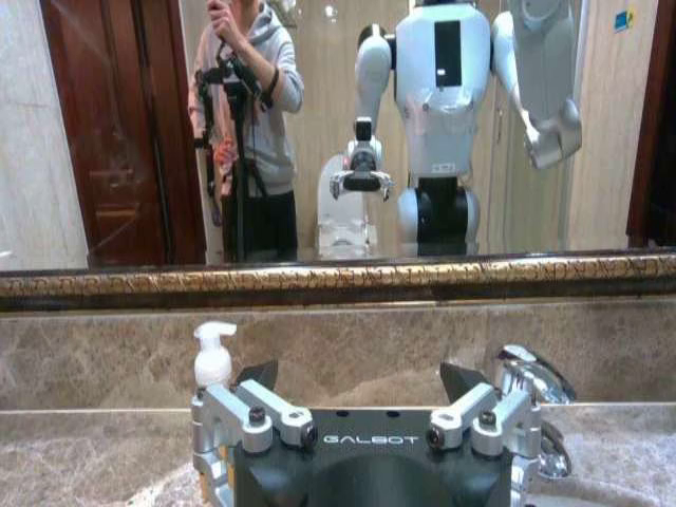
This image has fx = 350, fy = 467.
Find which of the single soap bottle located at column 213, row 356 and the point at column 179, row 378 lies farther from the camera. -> Looks like the point at column 179, row 378.
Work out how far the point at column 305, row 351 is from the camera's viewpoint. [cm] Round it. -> Roughly 42 centimeters from the viewpoint.
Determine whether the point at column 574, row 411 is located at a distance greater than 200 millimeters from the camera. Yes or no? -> Yes
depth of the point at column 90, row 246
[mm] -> The camera is 919 millimeters from the point at column 90, row 246.
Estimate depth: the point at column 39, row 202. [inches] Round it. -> It's 30 inches away.
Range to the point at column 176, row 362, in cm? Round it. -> It's about 43 centimeters away.
